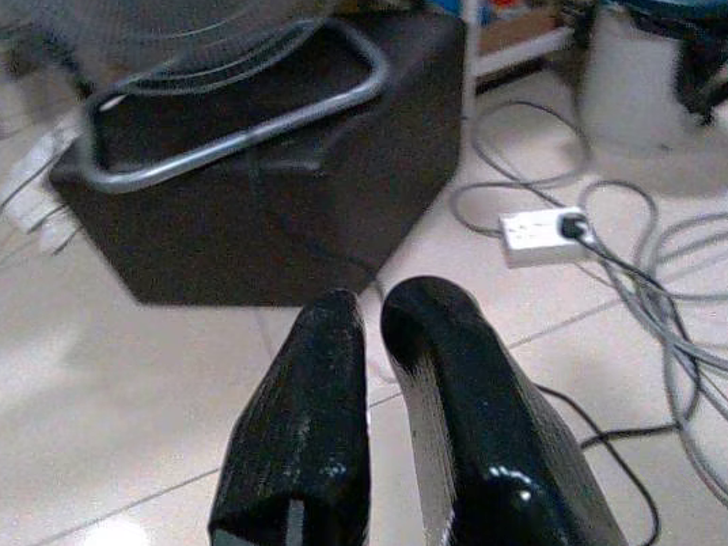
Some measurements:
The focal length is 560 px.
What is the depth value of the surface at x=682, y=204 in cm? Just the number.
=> 98.0
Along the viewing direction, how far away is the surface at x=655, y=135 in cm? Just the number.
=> 101.8
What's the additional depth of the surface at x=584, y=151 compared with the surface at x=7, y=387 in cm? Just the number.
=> 19.5
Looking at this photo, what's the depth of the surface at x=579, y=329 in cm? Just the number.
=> 85.7
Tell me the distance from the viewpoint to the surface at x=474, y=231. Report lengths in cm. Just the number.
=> 98.7
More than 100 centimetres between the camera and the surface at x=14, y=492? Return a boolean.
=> False
